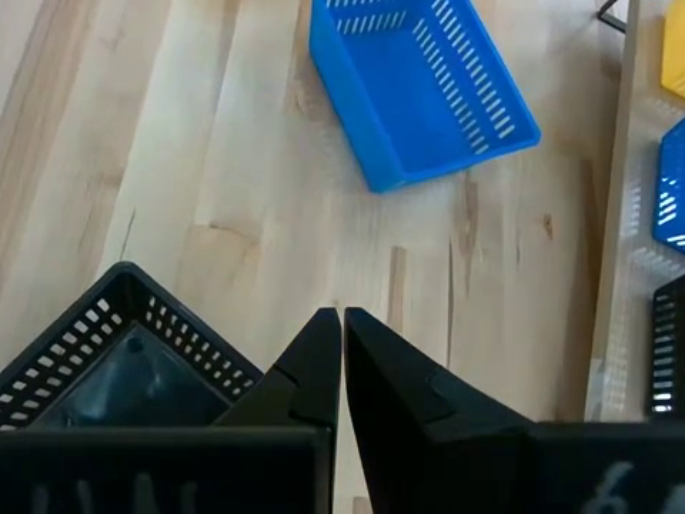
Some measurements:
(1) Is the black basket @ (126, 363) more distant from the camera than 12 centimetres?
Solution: yep
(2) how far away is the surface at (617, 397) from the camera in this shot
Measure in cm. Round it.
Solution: 28
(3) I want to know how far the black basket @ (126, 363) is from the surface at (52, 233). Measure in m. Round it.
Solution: 0.08
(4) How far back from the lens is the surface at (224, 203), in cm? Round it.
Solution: 28
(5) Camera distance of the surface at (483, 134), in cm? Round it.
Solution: 34
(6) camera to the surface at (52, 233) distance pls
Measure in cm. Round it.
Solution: 24
